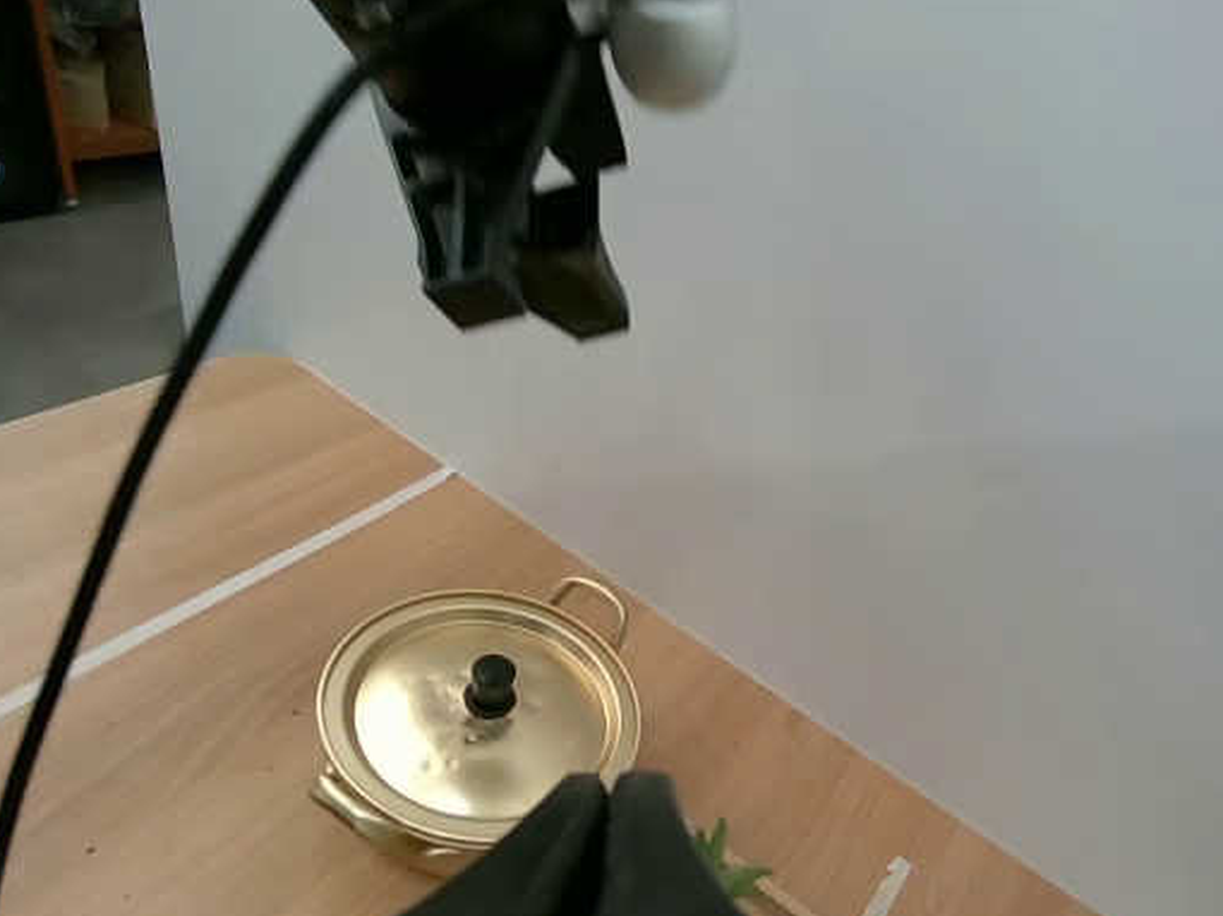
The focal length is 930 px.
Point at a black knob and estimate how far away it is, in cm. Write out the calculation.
Position in the image: (488, 694)
Endpoints: (489, 655), (489, 718)
Size in pixels = 718 - 655 = 63 px
Real size: about 3.3 cm
Depth = focal length * real size / size in pixels = 930 * 3.3 / 63 = 48.7 cm
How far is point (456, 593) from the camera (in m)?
0.553
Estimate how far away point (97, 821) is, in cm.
46.6
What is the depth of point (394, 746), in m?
0.468
